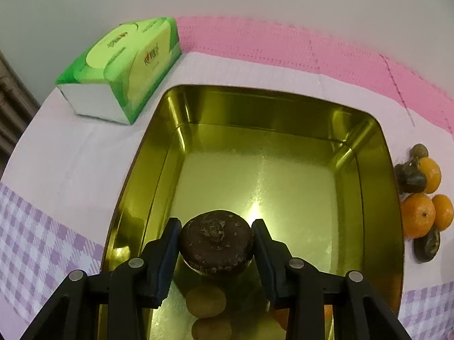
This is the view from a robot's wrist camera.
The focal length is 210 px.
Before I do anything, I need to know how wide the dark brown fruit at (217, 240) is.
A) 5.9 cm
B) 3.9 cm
B)
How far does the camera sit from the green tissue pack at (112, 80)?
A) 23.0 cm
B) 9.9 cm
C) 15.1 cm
C)
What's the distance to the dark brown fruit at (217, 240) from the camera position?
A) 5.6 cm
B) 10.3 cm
B)
